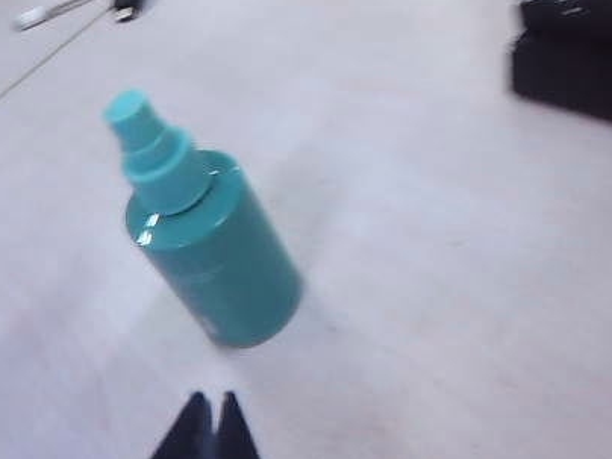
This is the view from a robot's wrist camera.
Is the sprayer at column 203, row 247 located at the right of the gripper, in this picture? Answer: No.
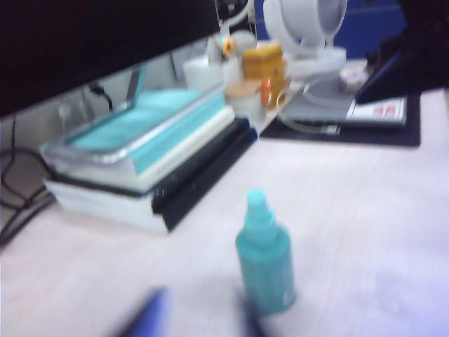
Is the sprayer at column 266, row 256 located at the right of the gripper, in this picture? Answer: Yes.
